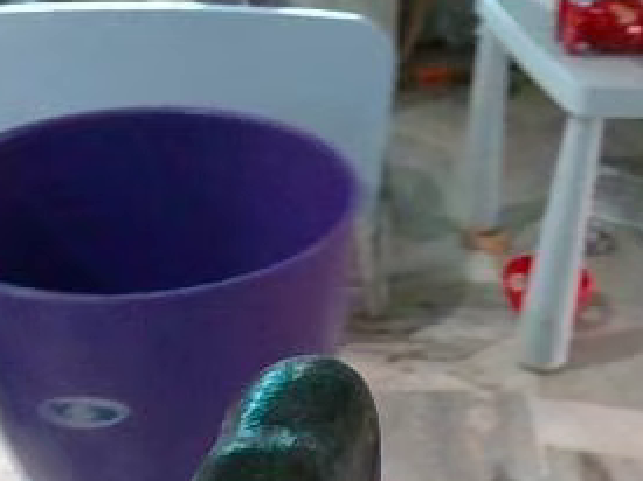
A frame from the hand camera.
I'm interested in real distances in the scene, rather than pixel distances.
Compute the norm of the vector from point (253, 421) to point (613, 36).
1.32 m.
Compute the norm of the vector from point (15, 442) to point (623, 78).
0.91 m.
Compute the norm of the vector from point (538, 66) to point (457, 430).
0.53 m.
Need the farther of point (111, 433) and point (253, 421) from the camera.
Point (111, 433).
